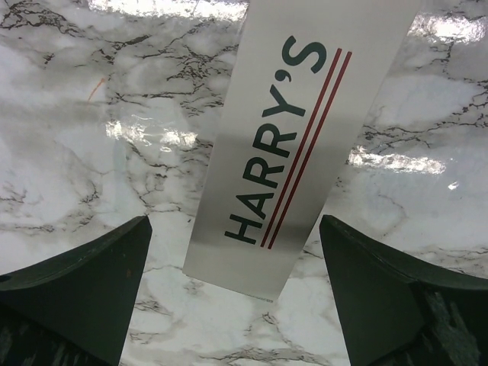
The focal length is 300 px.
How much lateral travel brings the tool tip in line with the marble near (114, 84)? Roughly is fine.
left by 6 cm
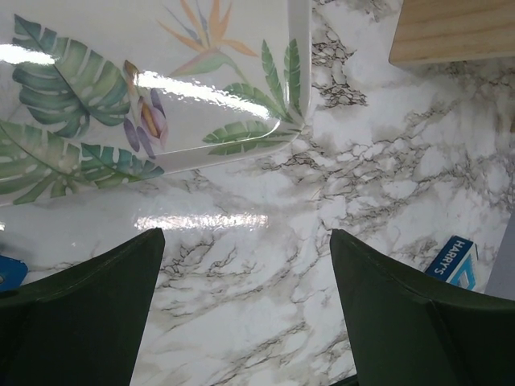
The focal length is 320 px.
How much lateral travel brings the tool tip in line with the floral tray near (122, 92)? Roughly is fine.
left by 8 cm
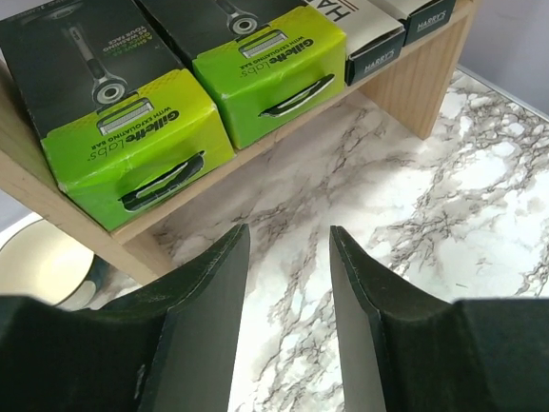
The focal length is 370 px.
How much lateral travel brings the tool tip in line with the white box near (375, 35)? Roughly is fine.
right by 6 cm
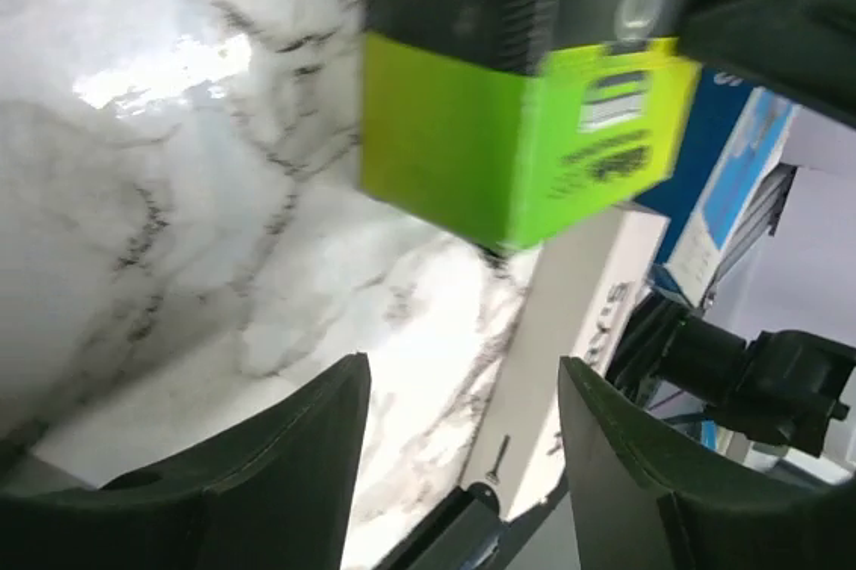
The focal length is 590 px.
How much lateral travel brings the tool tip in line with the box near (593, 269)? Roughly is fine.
right by 5 cm
